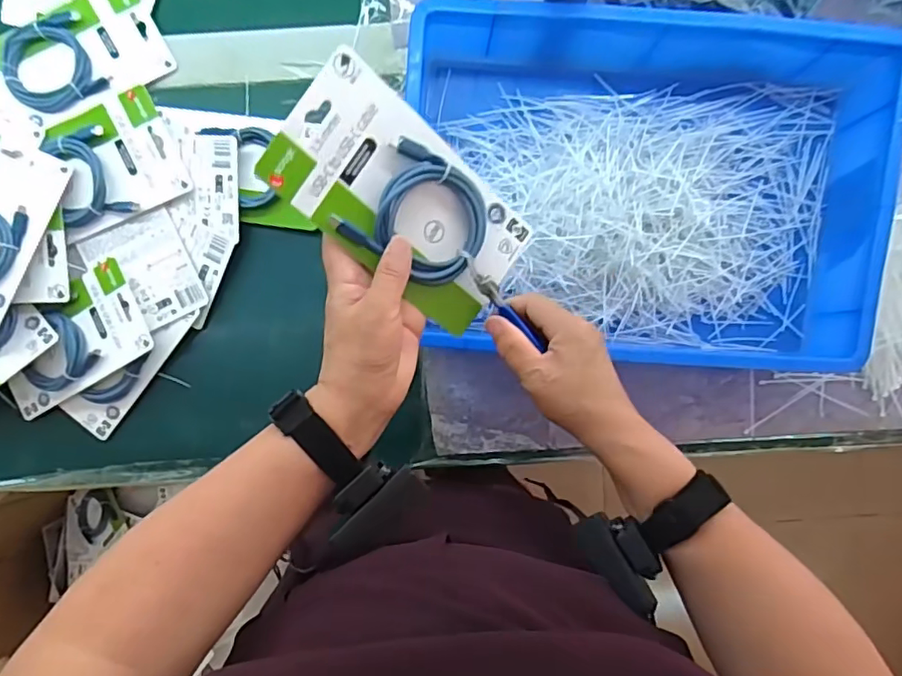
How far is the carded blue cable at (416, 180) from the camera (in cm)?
38.0
